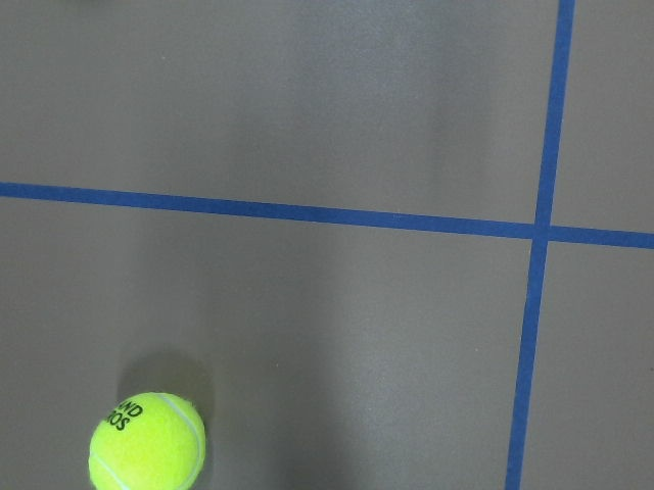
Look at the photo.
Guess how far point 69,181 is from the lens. ~12.8 inches
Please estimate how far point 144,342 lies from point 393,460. ~7.5 inches
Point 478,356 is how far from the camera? ~12.5 inches
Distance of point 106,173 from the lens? ~12.7 inches
